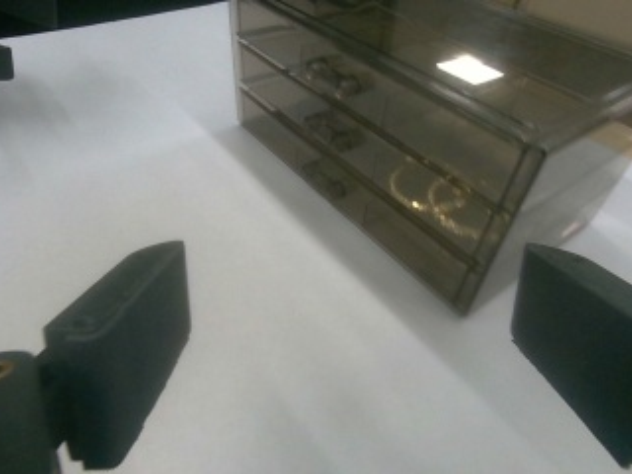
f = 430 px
Could you estimate how far the chest at (429, 127) is from the camera? No need to be exact. Spell it out.
Answer: Nineteen centimetres
What's the depth to the point at (546, 297)? No need to be exact. Spell it out.
Answer: Nine centimetres
In the actual world, the chest at (429, 127) is how far from the point at (168, 309)? No need to be exact. Spell it out.
Answer: Fifteen centimetres
Is the point at (72, 38) less than 20 centimetres from the camera?
Answer: No
I need to know if the point at (168, 309) is closer than 5.4 centimetres to the camera.
Answer: No
I need the actual distance from the point at (315, 210) to the point at (492, 220), not the on-screen one. No need to be exact. Spell it out.
Answer: Twelve centimetres
From the camera's point of view, is the point at (492, 220) more than 9.9 centimetres away?
Answer: Yes
Check if the point at (315, 210) is closer to camera than the point at (488, 230).
Answer: No
